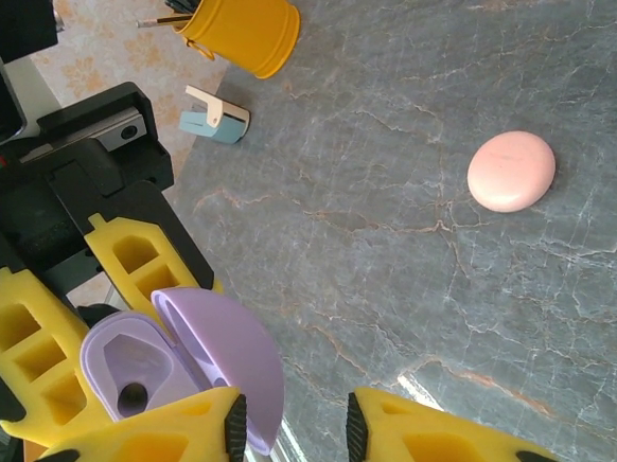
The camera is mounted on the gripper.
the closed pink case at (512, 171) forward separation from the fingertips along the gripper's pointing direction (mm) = 171
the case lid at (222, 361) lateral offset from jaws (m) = 0.017 to the left
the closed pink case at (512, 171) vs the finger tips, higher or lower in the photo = higher
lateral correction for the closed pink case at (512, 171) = right
